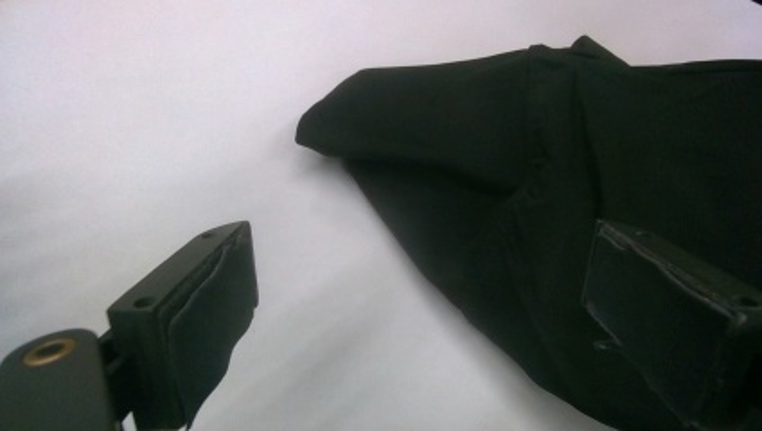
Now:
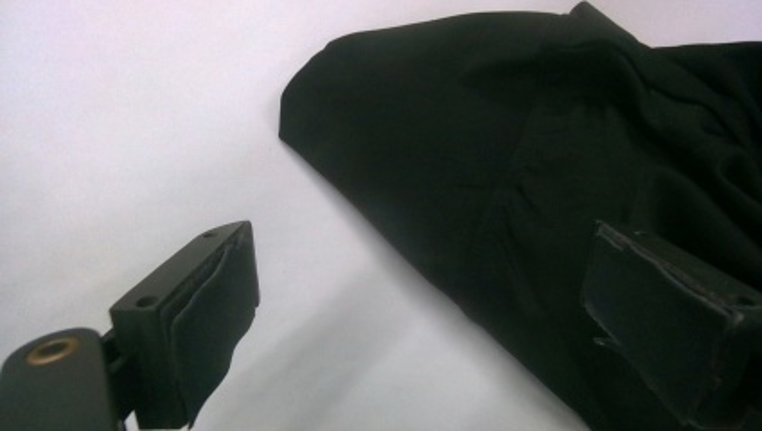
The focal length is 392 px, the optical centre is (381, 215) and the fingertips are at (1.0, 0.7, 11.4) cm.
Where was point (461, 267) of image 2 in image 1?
[464, 269]
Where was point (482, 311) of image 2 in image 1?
[482, 312]
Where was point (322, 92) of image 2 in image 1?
[347, 115]
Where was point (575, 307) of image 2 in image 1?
[576, 310]
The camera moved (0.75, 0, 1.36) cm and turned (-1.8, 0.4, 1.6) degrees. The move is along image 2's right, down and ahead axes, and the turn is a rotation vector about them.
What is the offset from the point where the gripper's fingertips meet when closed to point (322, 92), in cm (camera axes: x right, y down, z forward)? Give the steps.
Same point in image 1: (347, 115)
Lens distortion: small
With the camera's turn undone = (347, 115) rotated by (1.8, -0.4, -1.6) degrees = (341, 103)
Shift in x = 341 - 322 = 19 px
Pixels from centre = 341 - 381 = -40 px
Depth = (focal length * move right - pixels from centre * move ahead) / shift = (392 * 0.75 - (-40) * 1.36) / 19 = (294 - (-54.4)) / 19 = 348.4 / 19 = 18.3 cm
Right of the camera = (x - centre x) * depth / focal length = (322 - 381) * 18.3 / 392 = -2.8 cm
Down from the camera = (y - centre y) * depth / focal length = (92 - 215) * 18.3 / 392 = -5.7 cm
From the fingertips = (right, down, depth) - fingertips = (-2.8, -5.7, 18.3) - (1.0, 0.7, 11.4) = (-3.8, -6.4, 6.9) cm
Is that point where the fingertips would close? no
